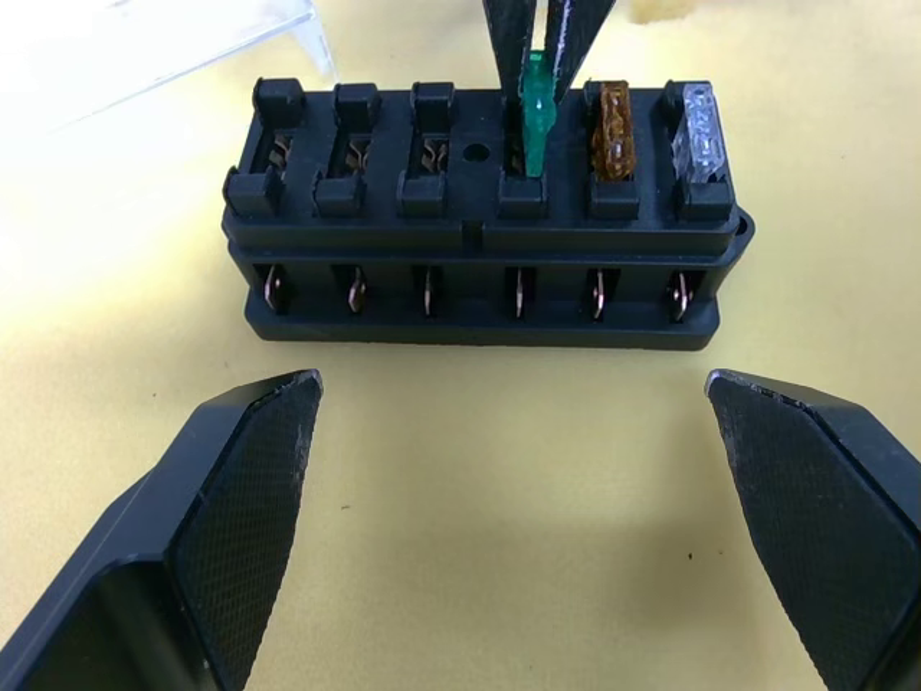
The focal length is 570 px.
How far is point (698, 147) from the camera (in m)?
0.095
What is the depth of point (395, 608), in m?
0.096
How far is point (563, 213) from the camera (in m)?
0.098
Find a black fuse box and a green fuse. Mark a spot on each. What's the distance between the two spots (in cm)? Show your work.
Black fuse box: pixel (384, 216), depth: about 9.9 cm
Green fuse: pixel (538, 107), depth: about 9.0 cm
Gap across the image: about 3.0 cm
Depth gap = 9.9 - 9.0 = 0.9 cm
Straight-line distance = sqrt(gap across the image^2 + depth gap^2) = sqrt(3.0^2 + 0.9^2) = 3.1 cm
